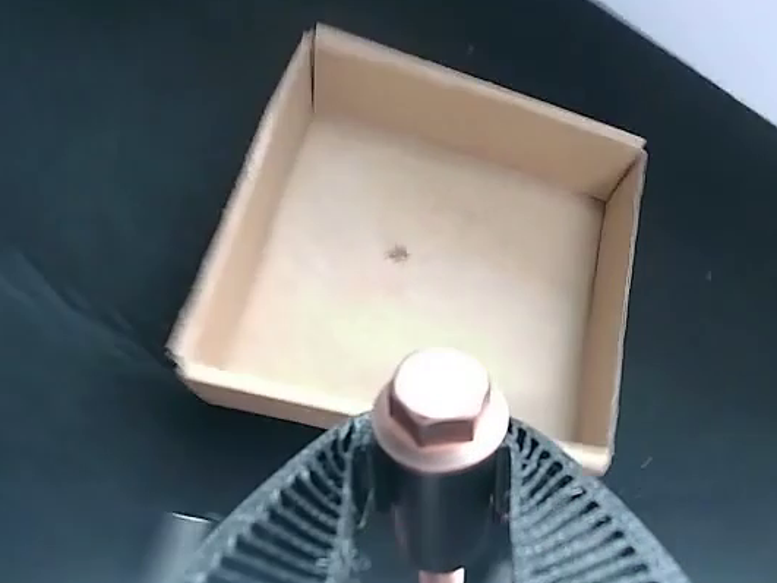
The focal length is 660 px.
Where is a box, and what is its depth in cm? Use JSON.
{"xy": [422, 265], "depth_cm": 29.6}
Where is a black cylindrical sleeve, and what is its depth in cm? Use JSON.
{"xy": [432, 503], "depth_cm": 11.8}
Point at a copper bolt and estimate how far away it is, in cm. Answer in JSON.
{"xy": [441, 393], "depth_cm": 11.1}
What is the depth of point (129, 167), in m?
0.287
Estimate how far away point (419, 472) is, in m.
0.112
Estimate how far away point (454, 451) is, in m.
0.111
